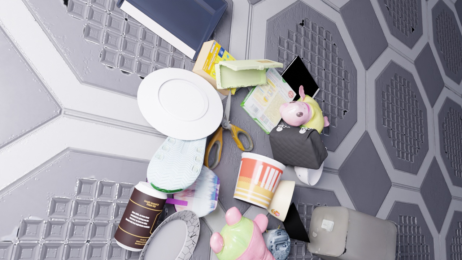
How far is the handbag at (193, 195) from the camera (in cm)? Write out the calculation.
Opposite edges: (176, 211), (215, 174)
Physical size ~ 12.7 cm
Size in pixels = sqrt((215 - 176)**2 + (211 - 174)**2) = 54 px
Focal length ~ 330 px
Depth = focal length * physical size / size in pixels = 330 * 12.7 / 54 = 77.6 cm
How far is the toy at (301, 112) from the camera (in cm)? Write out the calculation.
Opposite edges: (288, 102), (320, 134)
Physical size ~ 14.1 cm
Size in pixels = sqrt((320 - 288)**2 + (134 - 102)**2) = 45 px
Depth = focal length * physical size / size in pixels = 330 * 14.1 / 45 = 103.4 cm
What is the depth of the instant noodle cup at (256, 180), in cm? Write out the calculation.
Opposite edges: (265, 156), (249, 203)
Physical size ~ 13.4 cm
Size in pixels = sqrt((265 - 249)**2 + (203 - 156)**2) = 50 px
Depth = focal length * physical size / size in pixels = 330 * 13.4 / 50 = 88.4 cm
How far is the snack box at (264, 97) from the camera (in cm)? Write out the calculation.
Opposite edges: (285, 81), (253, 120)
Physical size ~ 15.3 cm
Size in pixels = sqrt((285 - 253)**2 + (120 - 81)**2) = 50 px
Depth = focal length * physical size / size in pixels = 330 * 15.3 / 50 = 101.0 cm
